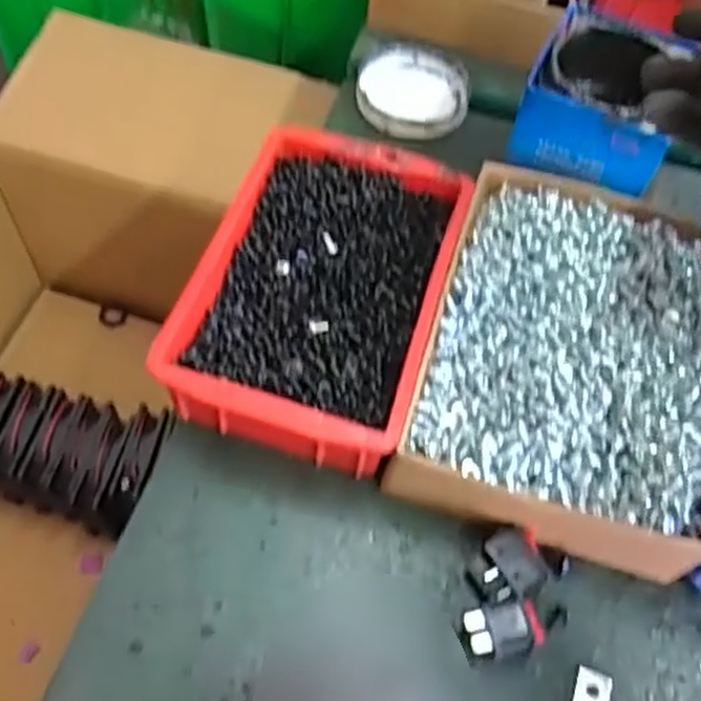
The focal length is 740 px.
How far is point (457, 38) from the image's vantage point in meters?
0.59

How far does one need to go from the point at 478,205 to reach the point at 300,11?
0.41m

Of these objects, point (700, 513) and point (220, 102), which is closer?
point (700, 513)

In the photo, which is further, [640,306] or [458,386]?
[640,306]

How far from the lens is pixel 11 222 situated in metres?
0.73

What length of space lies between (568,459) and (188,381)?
0.19 metres

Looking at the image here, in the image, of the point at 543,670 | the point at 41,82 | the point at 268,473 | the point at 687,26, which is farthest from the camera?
the point at 41,82

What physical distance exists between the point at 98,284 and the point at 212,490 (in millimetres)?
500

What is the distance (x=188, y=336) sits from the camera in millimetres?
396

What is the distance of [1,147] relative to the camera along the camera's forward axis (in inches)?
26.52

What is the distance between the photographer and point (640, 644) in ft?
1.23

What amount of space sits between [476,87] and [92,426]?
1.439ft

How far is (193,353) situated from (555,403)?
19.1 centimetres

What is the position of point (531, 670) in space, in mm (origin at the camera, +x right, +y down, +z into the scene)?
(89, 157, 364)

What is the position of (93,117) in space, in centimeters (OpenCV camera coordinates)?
(-24.3, -22.2, 70.0)

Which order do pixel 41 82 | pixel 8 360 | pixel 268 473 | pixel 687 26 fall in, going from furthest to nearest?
pixel 8 360
pixel 41 82
pixel 268 473
pixel 687 26

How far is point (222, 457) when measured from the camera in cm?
40.8

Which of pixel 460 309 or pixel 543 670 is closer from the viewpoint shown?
pixel 543 670

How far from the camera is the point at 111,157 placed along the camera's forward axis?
0.70m

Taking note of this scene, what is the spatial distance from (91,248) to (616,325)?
0.57 metres

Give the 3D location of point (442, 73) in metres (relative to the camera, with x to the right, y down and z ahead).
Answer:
(0.073, -0.220, 0.587)

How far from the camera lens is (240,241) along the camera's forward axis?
43.6 cm

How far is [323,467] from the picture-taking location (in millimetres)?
408
